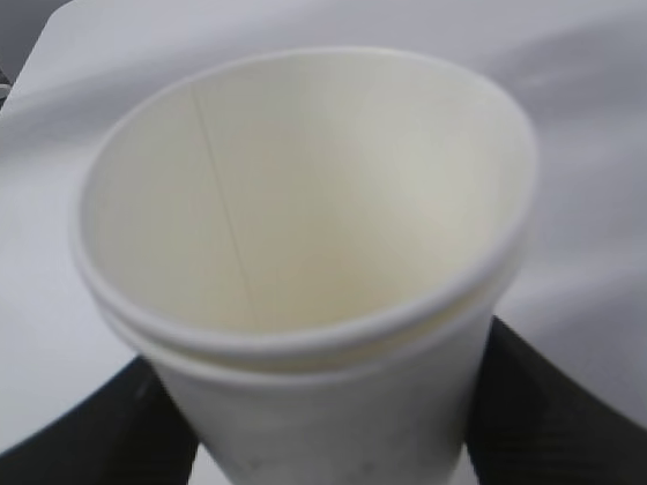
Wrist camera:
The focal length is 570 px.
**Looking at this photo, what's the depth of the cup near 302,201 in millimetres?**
126 mm

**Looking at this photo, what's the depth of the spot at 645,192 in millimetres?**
216 mm

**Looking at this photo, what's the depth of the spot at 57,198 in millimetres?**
338 mm

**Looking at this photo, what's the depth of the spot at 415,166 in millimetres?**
110 mm

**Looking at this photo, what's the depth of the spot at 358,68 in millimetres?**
103 mm

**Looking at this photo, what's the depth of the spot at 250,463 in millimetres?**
93 mm

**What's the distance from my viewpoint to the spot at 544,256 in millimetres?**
209 mm

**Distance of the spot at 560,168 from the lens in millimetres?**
238 mm

